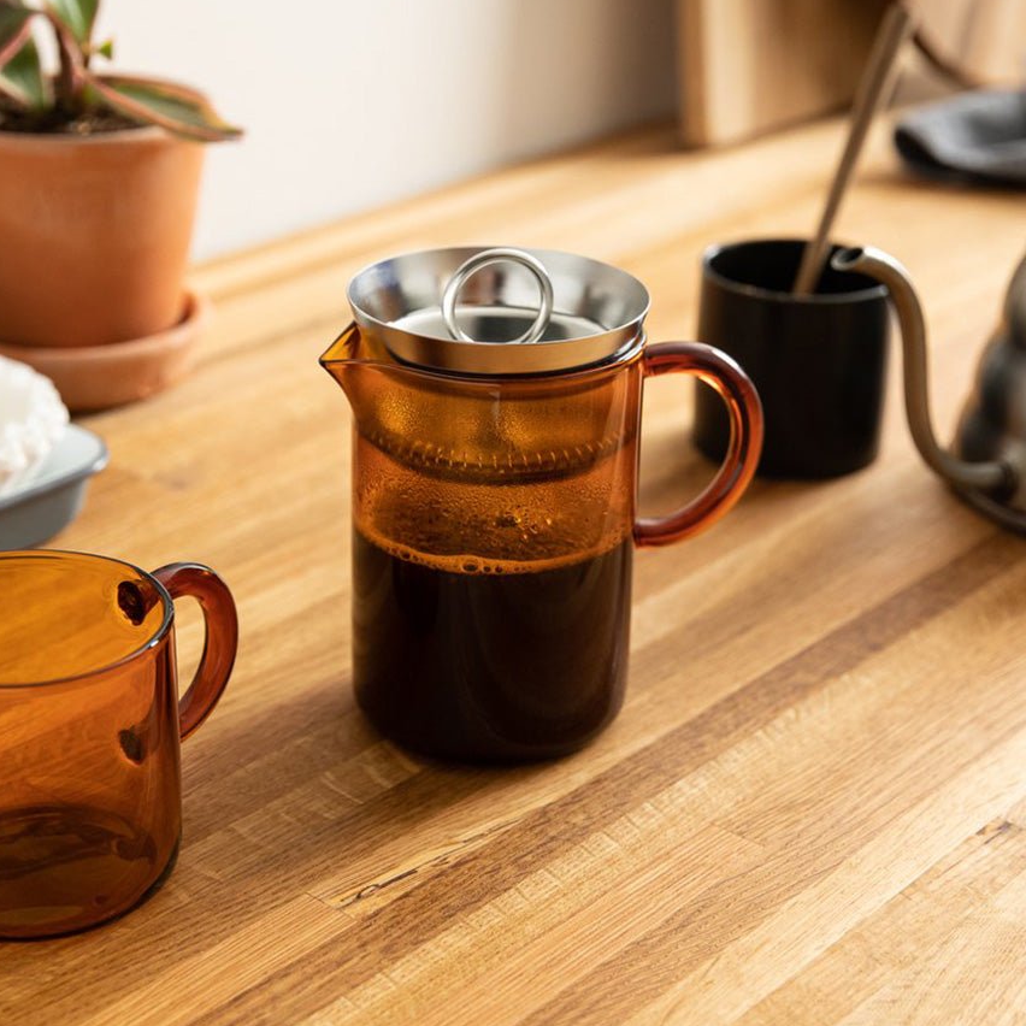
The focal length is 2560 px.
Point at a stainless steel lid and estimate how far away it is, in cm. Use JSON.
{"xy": [501, 311], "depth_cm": 84.3}
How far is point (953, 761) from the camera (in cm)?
87.1
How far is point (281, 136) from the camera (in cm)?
137.6
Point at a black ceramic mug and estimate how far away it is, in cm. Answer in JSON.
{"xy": [796, 358], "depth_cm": 103.0}
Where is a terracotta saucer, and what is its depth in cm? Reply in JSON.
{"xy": [99, 361], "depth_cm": 111.4}
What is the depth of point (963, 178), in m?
1.484
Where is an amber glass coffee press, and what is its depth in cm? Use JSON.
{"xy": [506, 491], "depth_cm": 81.2}
